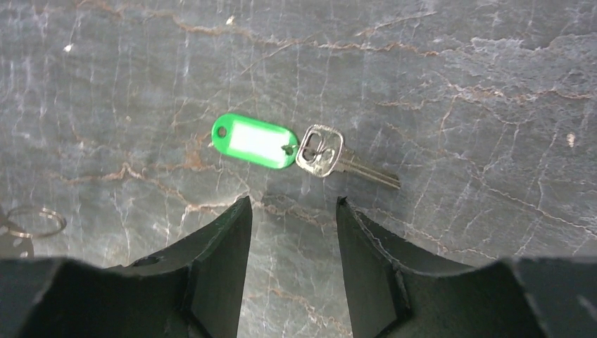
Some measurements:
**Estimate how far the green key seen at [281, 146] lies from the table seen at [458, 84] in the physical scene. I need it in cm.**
around 8.7 centimeters

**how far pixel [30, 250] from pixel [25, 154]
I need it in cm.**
around 6.5 centimeters

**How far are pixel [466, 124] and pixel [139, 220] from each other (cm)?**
around 18.6 centimeters

